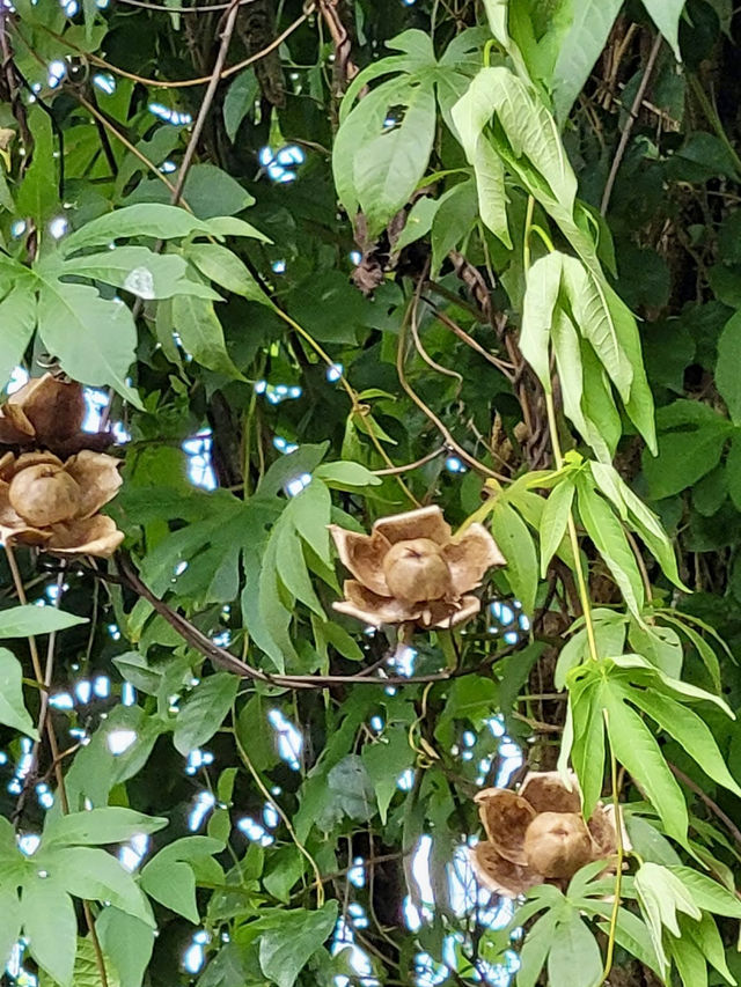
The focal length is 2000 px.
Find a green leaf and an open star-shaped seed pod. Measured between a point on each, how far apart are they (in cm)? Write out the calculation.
Green leaf: pixel (483, 160), depth ≈ 96.8 cm
Open star-shaped seed pod: pixel (413, 569), depth ≈ 104.0 cm
Difference across the image ≈ 20.3 cm
Depth difference = 104.0 − 96.8 = 7.2 cm
Total distance = √(difference across the image² + depth difference²) = √(20.3² + 7.2²) = 21.5 cm
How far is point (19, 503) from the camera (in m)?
1.112
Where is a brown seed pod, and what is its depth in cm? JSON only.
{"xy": [558, 844], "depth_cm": 110.2}
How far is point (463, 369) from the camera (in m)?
1.527
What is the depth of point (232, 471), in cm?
161.1
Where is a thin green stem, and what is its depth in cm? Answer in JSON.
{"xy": [618, 871], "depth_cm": 105.5}
